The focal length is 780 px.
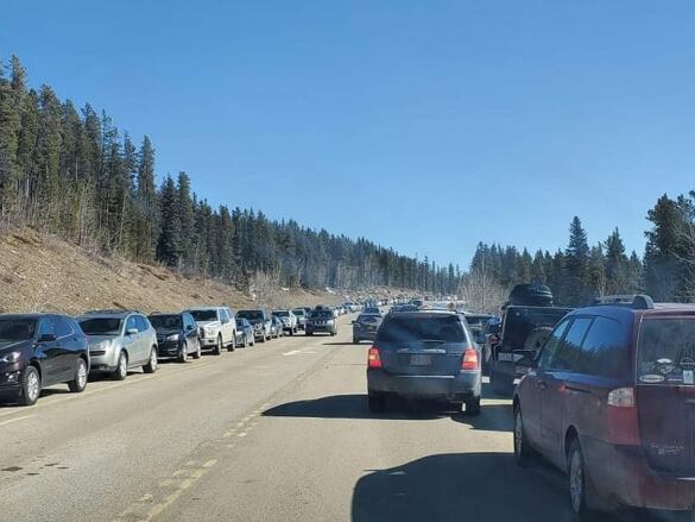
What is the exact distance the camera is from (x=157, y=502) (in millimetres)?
6992

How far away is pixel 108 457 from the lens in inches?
365

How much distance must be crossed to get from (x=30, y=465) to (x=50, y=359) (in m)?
7.30

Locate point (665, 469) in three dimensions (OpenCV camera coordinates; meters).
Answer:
(2.22, 1.45, 5.56)

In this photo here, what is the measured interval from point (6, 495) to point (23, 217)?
227 feet

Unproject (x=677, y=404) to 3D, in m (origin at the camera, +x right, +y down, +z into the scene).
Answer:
(2.33, 1.02, 5.64)

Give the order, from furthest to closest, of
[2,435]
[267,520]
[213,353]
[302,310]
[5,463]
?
[302,310]
[213,353]
[2,435]
[5,463]
[267,520]

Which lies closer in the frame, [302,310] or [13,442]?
[13,442]

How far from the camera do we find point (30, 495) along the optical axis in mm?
7255

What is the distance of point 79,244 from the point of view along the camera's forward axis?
255 feet

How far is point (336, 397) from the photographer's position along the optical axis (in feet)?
52.2

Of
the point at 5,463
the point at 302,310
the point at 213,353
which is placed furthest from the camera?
the point at 302,310

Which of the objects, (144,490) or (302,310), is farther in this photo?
(302,310)

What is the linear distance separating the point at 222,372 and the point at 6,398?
8497 millimetres

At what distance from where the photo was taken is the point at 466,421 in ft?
42.5

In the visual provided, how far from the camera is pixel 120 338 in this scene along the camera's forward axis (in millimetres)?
20273

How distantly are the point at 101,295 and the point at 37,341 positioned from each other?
42316 millimetres

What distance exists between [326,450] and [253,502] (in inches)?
114

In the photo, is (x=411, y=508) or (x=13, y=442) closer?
(x=411, y=508)

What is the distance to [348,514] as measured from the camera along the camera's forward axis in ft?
22.2

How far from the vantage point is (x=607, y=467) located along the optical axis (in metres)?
5.91

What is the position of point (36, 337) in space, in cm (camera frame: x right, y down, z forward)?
(-626, 153, 1528)

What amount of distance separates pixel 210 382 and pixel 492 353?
6.97 meters
